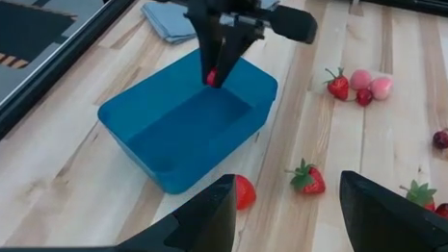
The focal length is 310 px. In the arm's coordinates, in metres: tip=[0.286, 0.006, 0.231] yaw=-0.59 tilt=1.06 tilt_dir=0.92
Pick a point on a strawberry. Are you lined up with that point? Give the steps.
Strawberry: pixel (307, 181)
Going straight down, the gripper lands: below the picture
Offset right in the picture ≈ 0.066 m
Offset up in the picture ≈ 0.132 m
Picture right, in the arm's axes = (cos(yaw), sin(yaw)) = (cos(-0.59), sin(-0.59)) = (0.831, -0.556)
Picture up, in the arm's axes = (-sin(yaw), cos(yaw)) = (0.556, 0.831)
Move = offset right × picture right + offset up × picture up = 0.066 × (0.831, -0.556) + 0.132 × (0.556, 0.831) = (0.128, 0.073) m
Target = tip + move = (0.286, 0.006) + (0.128, 0.073) = (0.414, 0.079) m
Length of the move = √(0.128² + 0.073²) = 0.147 m
Lined up (within 0.02 m)? 0.147 ≥ 0.02, so no
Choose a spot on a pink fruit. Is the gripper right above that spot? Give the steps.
Pink fruit: pixel (361, 76)
Going straight down, the gripper lands: below the picture
Offset right in the picture ≈ 0.165 m
Offset up in the picture ≈ 0.313 m
Picture right, in the arm's axes = (cos(yaw), sin(yaw)) = (cos(-0.59), sin(-0.59)) = (0.831, -0.556)
Picture up, in the arm's axes = (-sin(yaw), cos(yaw)) = (0.556, 0.831)
Move = offset right × picture right + offset up × picture up = 0.165 × (0.831, -0.556) + 0.313 × (0.556, 0.831) = (0.311, 0.168) m
Target = tip + move = (0.286, 0.006) + (0.311, 0.168) = (0.597, 0.174) m
Length of the move = √(0.311² + 0.168²) = 0.353 m
Lined up (within 0.02 m)? 0.353 ≥ 0.02, so no
